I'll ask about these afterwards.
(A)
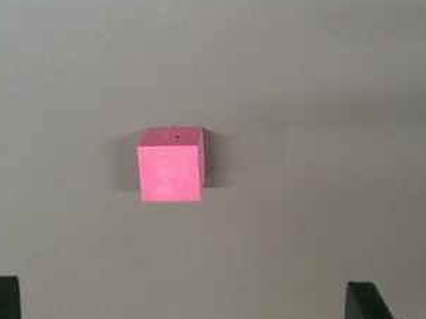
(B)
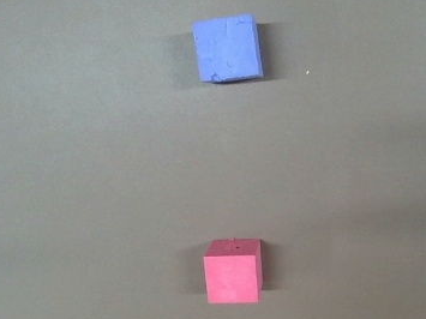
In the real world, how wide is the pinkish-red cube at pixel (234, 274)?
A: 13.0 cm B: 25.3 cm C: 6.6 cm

C

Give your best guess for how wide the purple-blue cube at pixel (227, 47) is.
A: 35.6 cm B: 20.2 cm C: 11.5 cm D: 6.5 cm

D

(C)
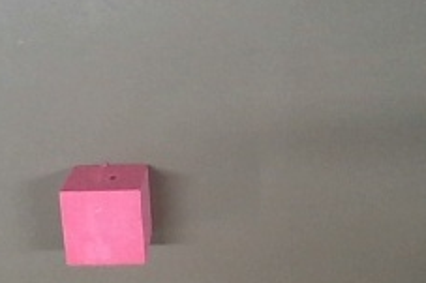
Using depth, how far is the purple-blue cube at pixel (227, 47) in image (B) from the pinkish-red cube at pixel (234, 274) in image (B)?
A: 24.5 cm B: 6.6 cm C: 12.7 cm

A

